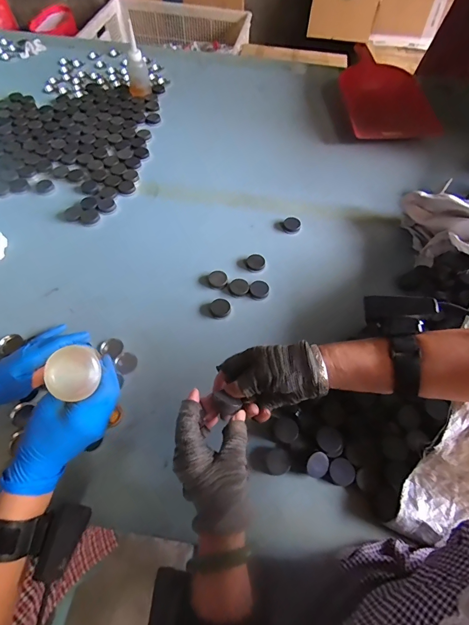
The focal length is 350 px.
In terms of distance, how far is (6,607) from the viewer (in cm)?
34.6

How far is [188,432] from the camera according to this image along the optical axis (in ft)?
1.143

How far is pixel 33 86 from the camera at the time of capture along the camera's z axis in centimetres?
91.8

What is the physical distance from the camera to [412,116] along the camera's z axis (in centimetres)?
82.6

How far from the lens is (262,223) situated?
697 millimetres

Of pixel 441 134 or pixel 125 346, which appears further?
pixel 441 134

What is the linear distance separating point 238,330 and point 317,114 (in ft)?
2.246

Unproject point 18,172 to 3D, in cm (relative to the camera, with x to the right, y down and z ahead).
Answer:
(-45.6, -29.7, 73.7)

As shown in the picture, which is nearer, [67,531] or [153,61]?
[67,531]

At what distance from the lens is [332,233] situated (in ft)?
2.251

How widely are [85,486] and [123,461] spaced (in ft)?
0.168

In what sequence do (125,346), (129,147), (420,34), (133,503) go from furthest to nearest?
(420,34) → (129,147) → (125,346) → (133,503)

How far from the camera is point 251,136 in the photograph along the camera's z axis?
0.863m

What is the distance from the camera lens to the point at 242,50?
1698mm

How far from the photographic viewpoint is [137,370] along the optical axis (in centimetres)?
52.9

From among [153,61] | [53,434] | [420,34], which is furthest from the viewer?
[420,34]

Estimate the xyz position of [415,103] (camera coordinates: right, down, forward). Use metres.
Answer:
(0.425, -0.491, 0.821)

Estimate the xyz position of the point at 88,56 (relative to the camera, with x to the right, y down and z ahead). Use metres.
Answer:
(-0.423, -0.739, 1.007)

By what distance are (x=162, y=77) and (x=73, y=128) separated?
12.22 inches

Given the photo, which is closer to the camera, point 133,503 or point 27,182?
point 133,503

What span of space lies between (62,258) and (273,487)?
0.519m

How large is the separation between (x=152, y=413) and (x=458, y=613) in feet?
1.253

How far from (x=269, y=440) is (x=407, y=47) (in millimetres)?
2116
